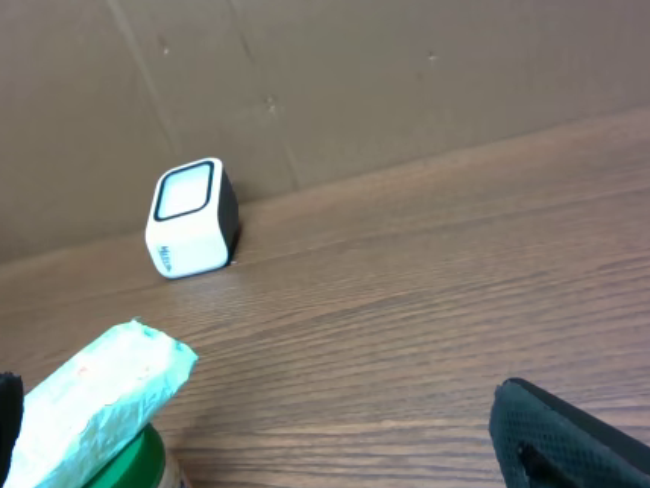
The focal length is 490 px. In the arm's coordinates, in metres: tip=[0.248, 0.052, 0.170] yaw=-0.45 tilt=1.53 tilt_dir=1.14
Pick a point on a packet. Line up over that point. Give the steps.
Packet: pixel (104, 397)
Going straight down, the gripper lands: below the picture
Offset right in the picture ≈ -0.106 m
Offset up in the picture ≈ 0.099 m
Picture right, in the arm's axes = (cos(yaw), sin(yaw)) = (cos(-0.45), sin(-0.45)) = (0.900, -0.435)
Picture up, in the arm's axes = (-sin(yaw), cos(yaw)) = (0.435, 0.900)
Move = offset right × picture right + offset up × picture up = -0.106 × (0.900, -0.435) + 0.099 × (0.435, 0.900) = (-0.052, 0.135) m
Goal = tip + move = (0.248, 0.052) + (-0.052, 0.135) = (0.196, 0.187) m
Length of the move = √((-0.052)² + 0.135²) = 0.145 m
Already lined up (within 0.02 m)? 0.145 ≥ 0.02, so no
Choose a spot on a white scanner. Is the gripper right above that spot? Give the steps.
White scanner: pixel (190, 216)
Going straight down, the gripper lands: below the picture
Offset right in the picture ≈ -0.128 m
Offset up in the picture ≈ 0.405 m
Picture right, in the arm's axes = (cos(yaw), sin(yaw)) = (cos(-0.45), sin(-0.45)) = (0.900, -0.435)
Picture up, in the arm's axes = (-sin(yaw), cos(yaw)) = (0.435, 0.900)
Move = offset right × picture right + offset up × picture up = -0.128 × (0.900, -0.435) + 0.405 × (0.435, 0.900) = (0.061, 0.420) m
Goal = tip + move = (0.248, 0.052) + (0.061, 0.420) = (0.309, 0.472) m
Length of the move = √(0.061² + 0.420²) = 0.424 m
Lined up (within 0.02 m)? 0.424 ≥ 0.02, so no
